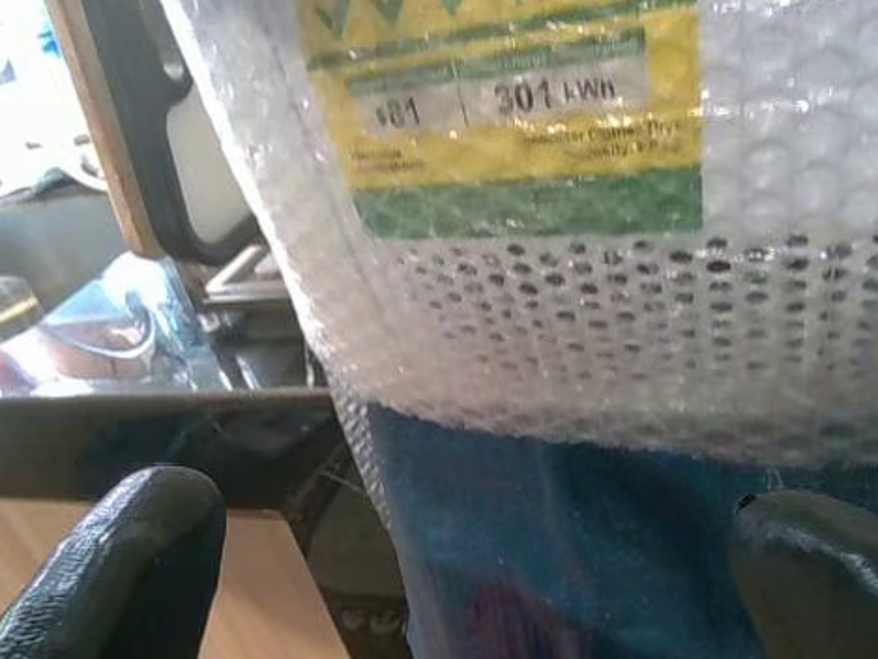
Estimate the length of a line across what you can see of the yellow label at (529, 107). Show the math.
Actual size ≈ 7.7 cm
Edge pixels: (322, 107), (697, 107)
Apparent size = 697 - 322 = 375 px
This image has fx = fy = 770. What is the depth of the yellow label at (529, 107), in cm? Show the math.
Depth = focal length · actual size / apparent size = 770 · 7.7 / 375 = 15.8 cm
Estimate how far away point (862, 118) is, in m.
0.126
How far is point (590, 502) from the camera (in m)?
0.228
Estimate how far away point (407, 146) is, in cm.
16.2
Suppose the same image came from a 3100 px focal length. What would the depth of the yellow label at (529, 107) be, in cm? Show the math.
Depth = focal length · actual size / apparent size = 3100 · 7.7 / 375 = 63.7 cm
